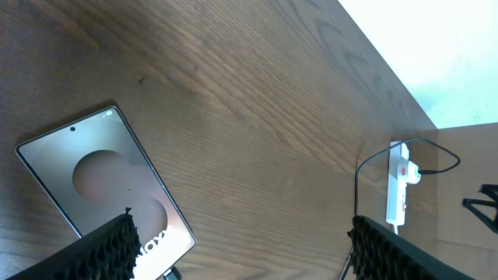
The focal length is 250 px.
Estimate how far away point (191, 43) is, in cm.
29.1
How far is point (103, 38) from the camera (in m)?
0.231
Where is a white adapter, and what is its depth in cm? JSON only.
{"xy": [403, 169], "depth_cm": 59.9}
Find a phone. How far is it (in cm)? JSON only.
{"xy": [87, 162], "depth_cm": 20.7}
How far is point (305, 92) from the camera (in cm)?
42.8
